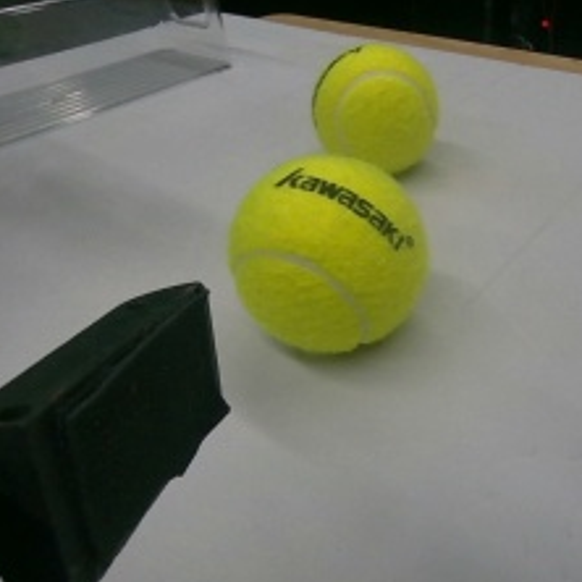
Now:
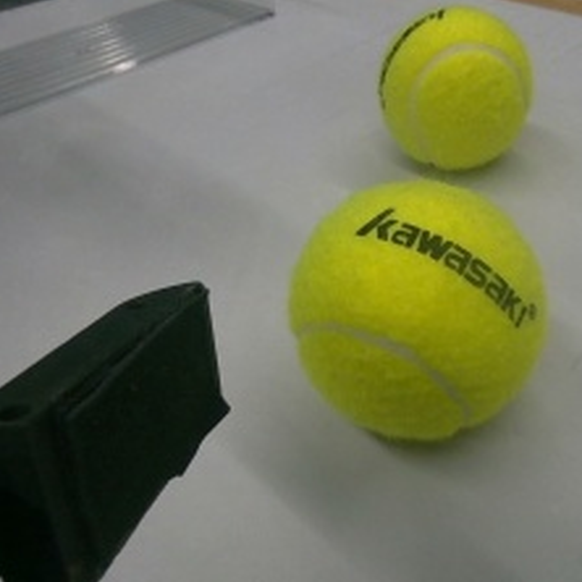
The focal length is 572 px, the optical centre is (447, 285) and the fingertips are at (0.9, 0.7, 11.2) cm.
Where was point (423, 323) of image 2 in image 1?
[322, 242]
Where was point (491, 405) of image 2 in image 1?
[381, 313]
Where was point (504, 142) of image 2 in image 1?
[416, 151]
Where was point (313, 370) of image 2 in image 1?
[245, 292]
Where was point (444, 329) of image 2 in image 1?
[338, 246]
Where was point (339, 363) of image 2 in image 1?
[263, 279]
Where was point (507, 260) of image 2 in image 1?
[387, 202]
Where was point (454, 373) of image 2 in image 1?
[348, 281]
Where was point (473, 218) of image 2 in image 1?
[361, 173]
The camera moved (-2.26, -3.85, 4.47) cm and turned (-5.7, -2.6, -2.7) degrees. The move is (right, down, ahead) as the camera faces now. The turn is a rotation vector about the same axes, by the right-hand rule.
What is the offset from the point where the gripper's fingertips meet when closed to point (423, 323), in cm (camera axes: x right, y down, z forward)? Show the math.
Match in image 1: (322, 242)
Lens distortion: small
With the camera's turn undone = (322, 242) rotated by (5.7, 2.6, 2.7) degrees = (351, 180)
Parallax in y = 180 - 323 = -143 px
Pixels from centre = 180 - 285 = -105 px
Depth = (focal length * move down - pixels from centre * move ahead) / parallax = (572 * (-3.85) - (-105) * 4.47) / (-143) = (-2202.2 - (-469.35)) / (-143) = -1732.85 / (-143) = 12.1 cm
Right of the camera = (x - centre x) * depth / focal length = (423 - 447) * 12.1 / 572 = -0.5 cm
Down from the camera = (y - centre y) * depth / focal length = (323 - 285) * 12.1 / 572 = 0.8 cm
Offset = (right, down, depth) - fingertips = (-0.5, 0.8, 12.1) - (0.9, 0.7, 11.2) = (-1.4, 0.1, 0.9) cm
Between the fingers? maybe
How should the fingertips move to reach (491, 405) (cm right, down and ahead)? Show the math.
Match in image 1: (381, 313)
Lens distortion: small
With the camera's turn undone = (381, 313) rotated by (5.7, 2.6, 2.7) degrees = (407, 254)
Parallax in y = 254 - 405 = -151 px
Pixels from centre = 254 - 285 = -31 px
Depth = (focal length * move down - pixels from centre * move ahead) / parallax = (572 * (-3.85) - (-31) * 4.47) / (-151) = (-2202.2 - (-138.57)) / (-151) = -2063.63 / (-151) = 13.7 cm
Right of the camera = (x - centre x) * depth / focal length = (491 - 447) * 13.7 / 572 = 1.1 cm
Down from the camera = (y - centre y) * depth / focal length = (405 - 285) * 13.7 / 572 = 2.9 cm
Offset = (right, down, depth) - fingertips = (1.1, 2.9, 13.7) - (0.9, 0.7, 11.2) = (0.2, 2.2, 2.5) cm
Between the fingers? no
